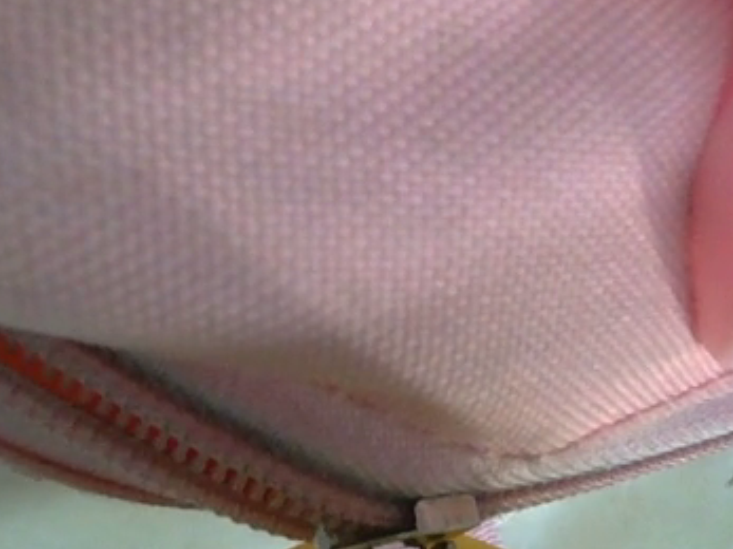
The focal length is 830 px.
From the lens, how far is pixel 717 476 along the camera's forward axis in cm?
16.8

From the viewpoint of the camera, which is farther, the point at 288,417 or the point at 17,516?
the point at 17,516

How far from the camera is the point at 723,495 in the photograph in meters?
0.169

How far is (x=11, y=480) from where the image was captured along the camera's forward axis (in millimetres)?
129

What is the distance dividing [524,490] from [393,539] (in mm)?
11

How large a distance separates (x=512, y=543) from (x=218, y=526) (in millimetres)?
55

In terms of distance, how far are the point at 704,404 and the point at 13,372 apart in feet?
0.167

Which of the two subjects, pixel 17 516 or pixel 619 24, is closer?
pixel 619 24

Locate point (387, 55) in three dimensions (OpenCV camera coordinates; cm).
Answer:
(0.1, -1.3, 4.9)

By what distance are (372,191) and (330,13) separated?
0.011 meters

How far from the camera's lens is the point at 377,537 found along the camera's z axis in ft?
0.223

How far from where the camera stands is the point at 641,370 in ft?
0.206

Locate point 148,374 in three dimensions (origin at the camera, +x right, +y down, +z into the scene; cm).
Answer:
(-1.5, 0.7, 5.9)

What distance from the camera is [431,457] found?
65 millimetres

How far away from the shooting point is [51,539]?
13.2 centimetres

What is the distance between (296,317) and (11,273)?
0.017m

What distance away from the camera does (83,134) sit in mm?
46

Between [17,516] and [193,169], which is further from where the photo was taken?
[17,516]

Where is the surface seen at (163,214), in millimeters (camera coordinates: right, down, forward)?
(-12, -4, 49)

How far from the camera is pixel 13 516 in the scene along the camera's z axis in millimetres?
130
